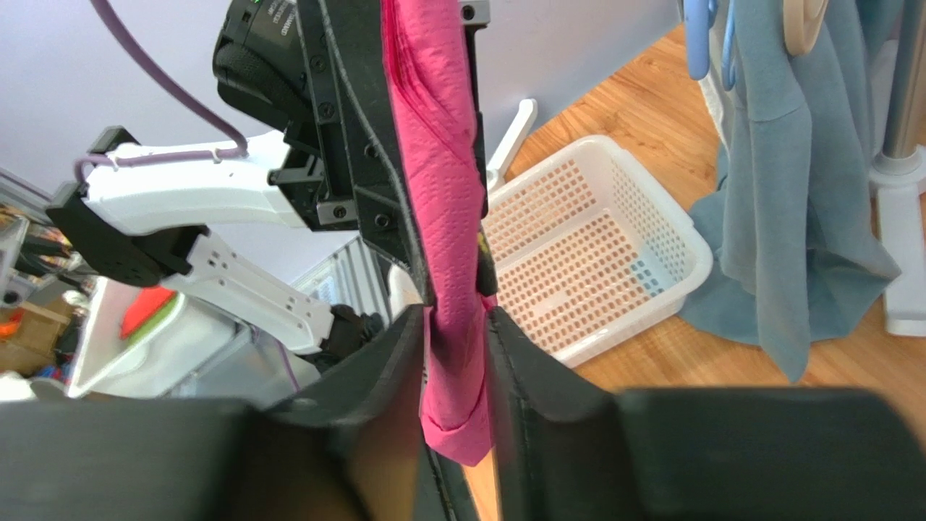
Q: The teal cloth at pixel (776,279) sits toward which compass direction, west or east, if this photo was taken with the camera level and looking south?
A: west
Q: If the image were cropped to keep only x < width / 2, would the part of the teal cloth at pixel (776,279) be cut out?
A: yes
